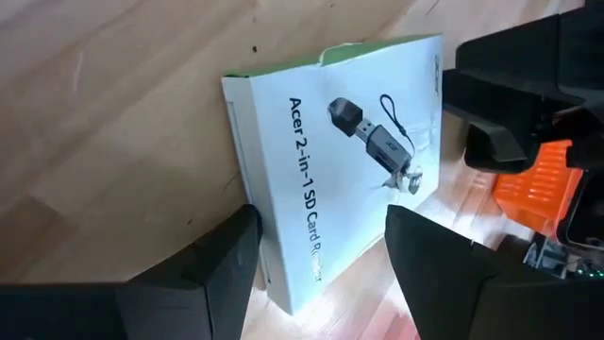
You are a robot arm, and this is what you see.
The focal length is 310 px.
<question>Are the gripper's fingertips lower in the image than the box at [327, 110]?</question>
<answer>Yes.</answer>
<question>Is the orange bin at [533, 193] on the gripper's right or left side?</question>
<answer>right</answer>
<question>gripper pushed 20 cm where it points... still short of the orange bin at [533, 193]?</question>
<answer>No.</answer>
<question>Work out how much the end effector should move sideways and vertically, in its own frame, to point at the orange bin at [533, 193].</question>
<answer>18.6 cm right / 5.3 cm down.</answer>
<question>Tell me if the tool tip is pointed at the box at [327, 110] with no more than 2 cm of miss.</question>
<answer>No.</answer>
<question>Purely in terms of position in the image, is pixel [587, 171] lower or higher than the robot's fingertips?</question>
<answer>Higher.</answer>
